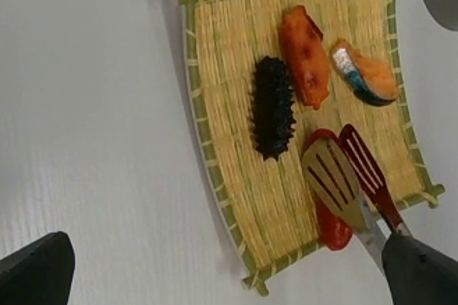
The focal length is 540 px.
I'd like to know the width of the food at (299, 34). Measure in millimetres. Somewhere near 31 millimetres.
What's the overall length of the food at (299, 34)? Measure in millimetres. Looks like 76 millimetres.
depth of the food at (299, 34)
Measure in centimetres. I'd estimate 40.0 centimetres.
